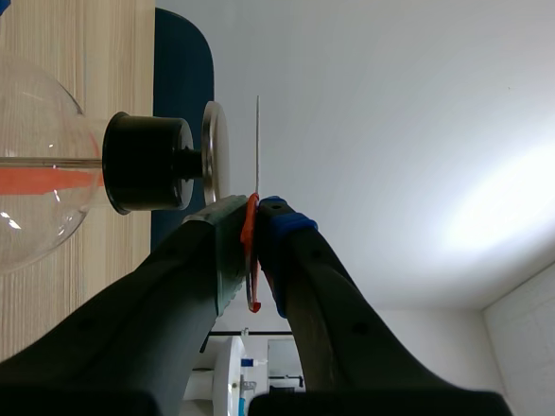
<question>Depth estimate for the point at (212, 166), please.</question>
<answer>Approx. 13.1 cm</answer>
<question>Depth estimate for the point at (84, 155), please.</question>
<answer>Approx. 13.0 cm</answer>
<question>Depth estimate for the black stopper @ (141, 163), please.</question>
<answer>Approx. 13.1 cm</answer>
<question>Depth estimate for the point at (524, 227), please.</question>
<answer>Approx. 164.4 cm</answer>
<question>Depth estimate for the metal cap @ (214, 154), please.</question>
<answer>Approx. 13.1 cm</answer>
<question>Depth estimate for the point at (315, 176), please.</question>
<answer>Approx. 138.5 cm</answer>
